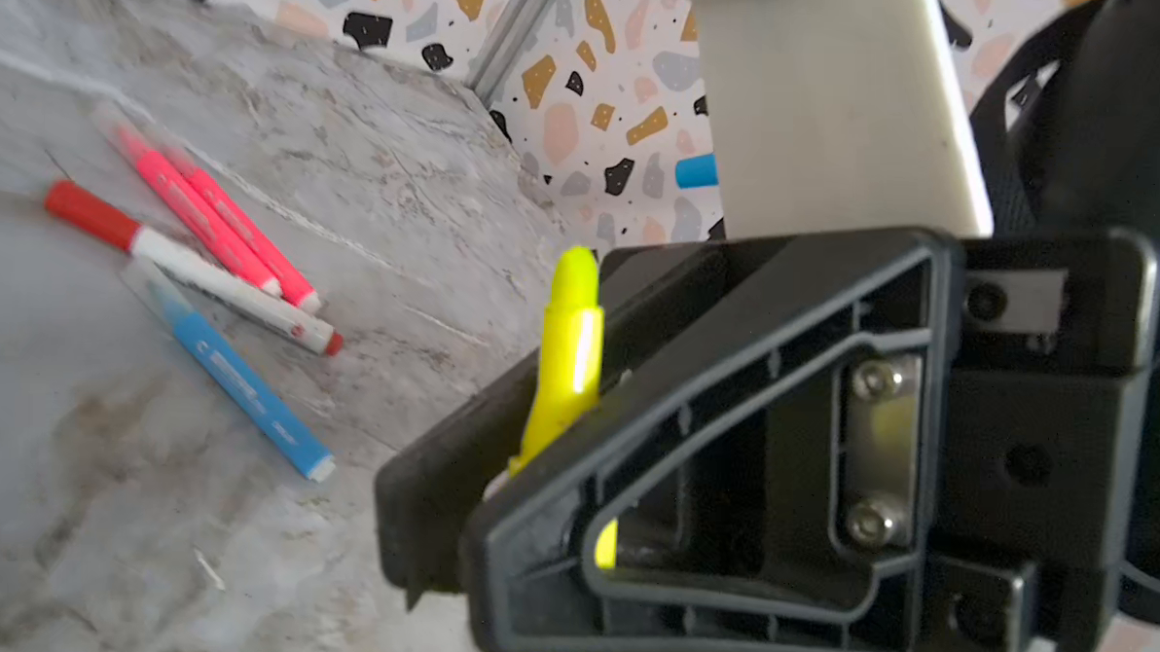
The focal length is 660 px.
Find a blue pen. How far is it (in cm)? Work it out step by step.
Position in the image: (163, 297)
Opposite edges: (129, 262), (326, 475)
Size in pixels = √((326 − 129)² + (475 − 262)²) = 290 px
Physical size ≈ 13.6 cm
Depth = focal length × physical size ÷ size in pixels = 660 × 13.6 ÷ 290 = 31.0 cm
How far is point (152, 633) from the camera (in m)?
0.24
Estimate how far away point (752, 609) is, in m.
0.10
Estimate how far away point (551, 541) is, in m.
0.08
